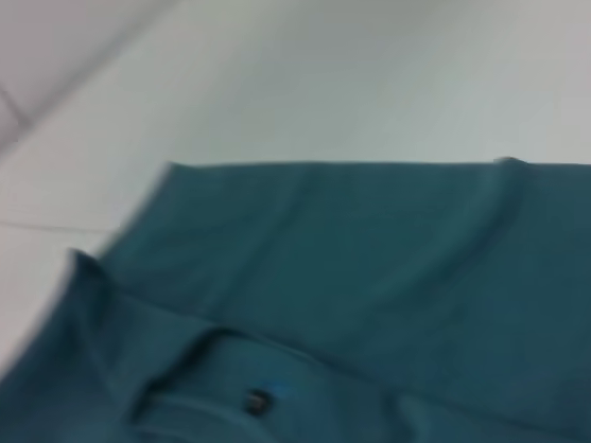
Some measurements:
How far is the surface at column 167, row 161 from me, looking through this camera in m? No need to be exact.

0.70 meters.

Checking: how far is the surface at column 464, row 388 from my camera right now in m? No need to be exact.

0.36 meters.

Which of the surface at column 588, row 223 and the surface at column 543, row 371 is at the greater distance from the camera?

The surface at column 588, row 223.

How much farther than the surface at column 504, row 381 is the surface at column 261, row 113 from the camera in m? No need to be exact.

0.35 meters.

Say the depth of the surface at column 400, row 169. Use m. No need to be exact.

0.53 meters.

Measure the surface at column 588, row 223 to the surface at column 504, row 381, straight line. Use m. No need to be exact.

0.13 meters.

